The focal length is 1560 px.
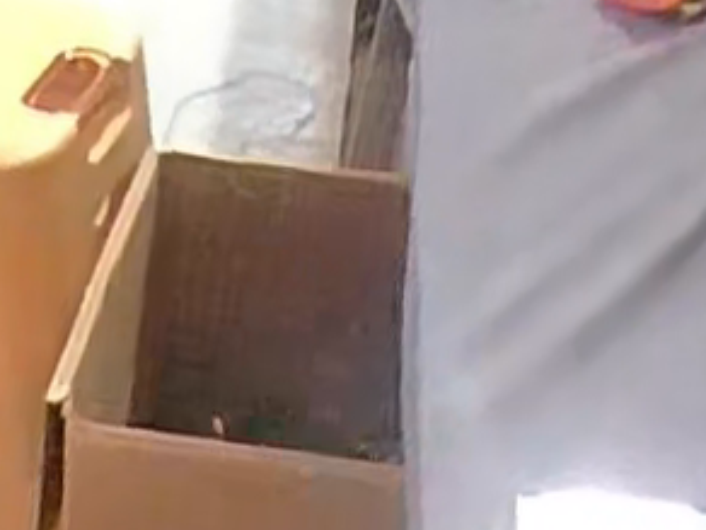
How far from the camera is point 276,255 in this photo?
146.8 centimetres

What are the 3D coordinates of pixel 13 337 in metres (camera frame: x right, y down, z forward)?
(-0.300, 0.064, 1.374)

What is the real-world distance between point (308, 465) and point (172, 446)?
0.103 m

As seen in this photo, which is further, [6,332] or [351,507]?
[6,332]

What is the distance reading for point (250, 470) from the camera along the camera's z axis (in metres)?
1.141

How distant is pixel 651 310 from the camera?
2.598 ft

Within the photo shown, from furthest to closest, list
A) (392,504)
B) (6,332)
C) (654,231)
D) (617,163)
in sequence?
1. (6,332)
2. (392,504)
3. (617,163)
4. (654,231)

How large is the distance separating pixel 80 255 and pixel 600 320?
0.681 meters

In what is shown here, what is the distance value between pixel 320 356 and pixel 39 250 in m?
0.280

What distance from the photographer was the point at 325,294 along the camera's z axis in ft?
4.749

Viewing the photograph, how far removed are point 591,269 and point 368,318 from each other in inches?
24.95

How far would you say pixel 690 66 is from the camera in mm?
1034

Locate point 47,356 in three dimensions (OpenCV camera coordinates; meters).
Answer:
(-0.272, 0.082, 1.382)

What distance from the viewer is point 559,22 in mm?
1172

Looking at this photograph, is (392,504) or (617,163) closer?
(617,163)

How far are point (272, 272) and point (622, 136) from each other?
55.2 centimetres

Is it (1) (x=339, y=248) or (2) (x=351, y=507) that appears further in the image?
(1) (x=339, y=248)

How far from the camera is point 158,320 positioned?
59.05 inches

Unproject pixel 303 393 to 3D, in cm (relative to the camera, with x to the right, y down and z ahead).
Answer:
(-4.8, 12.3, 149.1)

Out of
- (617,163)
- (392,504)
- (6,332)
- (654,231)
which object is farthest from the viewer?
(6,332)

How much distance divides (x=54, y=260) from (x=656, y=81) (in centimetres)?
58.0

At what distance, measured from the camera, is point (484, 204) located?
3.273 feet

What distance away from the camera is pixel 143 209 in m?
1.497
